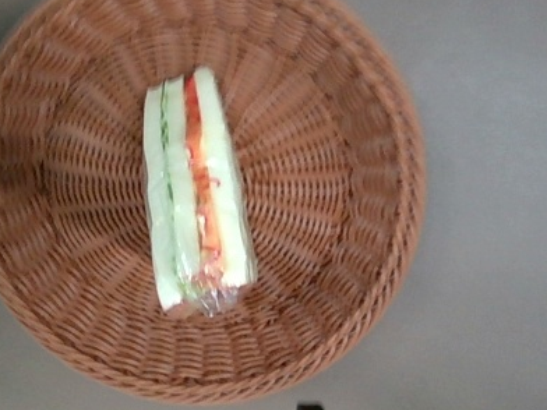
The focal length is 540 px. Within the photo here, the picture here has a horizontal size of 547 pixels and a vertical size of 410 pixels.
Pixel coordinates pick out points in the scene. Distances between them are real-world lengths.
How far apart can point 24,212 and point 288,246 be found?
18.6 centimetres

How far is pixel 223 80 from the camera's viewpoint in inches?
14.26

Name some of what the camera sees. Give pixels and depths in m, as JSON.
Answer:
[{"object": "sandwich", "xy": [197, 195], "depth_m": 0.287}, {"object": "round basket", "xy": [325, 42], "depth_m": 0.337}]

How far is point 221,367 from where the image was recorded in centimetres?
37.6

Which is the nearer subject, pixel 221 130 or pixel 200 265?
pixel 200 265

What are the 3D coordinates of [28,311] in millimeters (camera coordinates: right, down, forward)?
(-164, 72, 347)

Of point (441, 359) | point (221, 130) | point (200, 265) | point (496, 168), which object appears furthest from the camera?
point (441, 359)

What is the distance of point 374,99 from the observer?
0.34m

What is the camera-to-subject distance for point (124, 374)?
1.195ft

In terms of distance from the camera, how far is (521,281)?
1.372 feet

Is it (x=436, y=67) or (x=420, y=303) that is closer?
(x=436, y=67)

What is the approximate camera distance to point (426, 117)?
386 mm

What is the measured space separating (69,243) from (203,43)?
0.558 feet

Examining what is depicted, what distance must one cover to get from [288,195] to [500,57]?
170 mm

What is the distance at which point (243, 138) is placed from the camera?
37.1 cm

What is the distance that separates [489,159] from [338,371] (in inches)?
7.60

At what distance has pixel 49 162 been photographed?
36.5cm

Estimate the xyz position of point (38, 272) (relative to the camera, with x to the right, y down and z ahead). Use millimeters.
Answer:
(-164, 47, 362)
